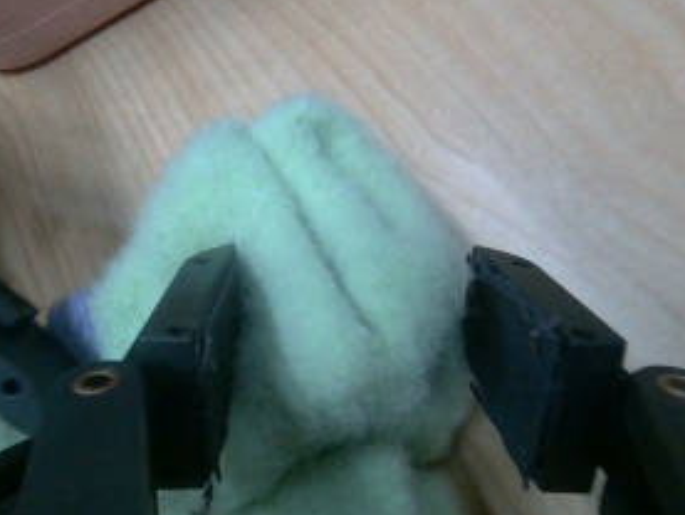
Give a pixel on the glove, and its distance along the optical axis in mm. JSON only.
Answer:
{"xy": [335, 278], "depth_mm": 95}

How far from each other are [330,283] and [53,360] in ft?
0.172

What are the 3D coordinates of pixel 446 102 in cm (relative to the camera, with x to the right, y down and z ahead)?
(2.8, -4.3, 15.2)

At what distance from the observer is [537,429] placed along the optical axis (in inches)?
2.97

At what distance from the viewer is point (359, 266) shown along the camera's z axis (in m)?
0.096

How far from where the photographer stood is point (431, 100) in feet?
0.503

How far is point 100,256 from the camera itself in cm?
15.1

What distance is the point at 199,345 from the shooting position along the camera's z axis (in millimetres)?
69

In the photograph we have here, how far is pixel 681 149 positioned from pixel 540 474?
94mm

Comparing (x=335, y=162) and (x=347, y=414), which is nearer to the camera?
(x=347, y=414)

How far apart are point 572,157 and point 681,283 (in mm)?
38

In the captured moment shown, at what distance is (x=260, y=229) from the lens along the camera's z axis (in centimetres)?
9.7

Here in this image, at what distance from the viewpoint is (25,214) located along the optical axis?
165 mm

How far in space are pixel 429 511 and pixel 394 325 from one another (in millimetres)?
32

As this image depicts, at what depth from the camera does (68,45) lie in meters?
0.201

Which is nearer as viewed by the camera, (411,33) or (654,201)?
(654,201)

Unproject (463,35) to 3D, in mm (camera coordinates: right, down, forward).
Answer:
(35, -65, 162)

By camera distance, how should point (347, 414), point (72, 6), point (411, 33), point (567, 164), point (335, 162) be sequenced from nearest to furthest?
point (347, 414) < point (335, 162) < point (567, 164) < point (411, 33) < point (72, 6)
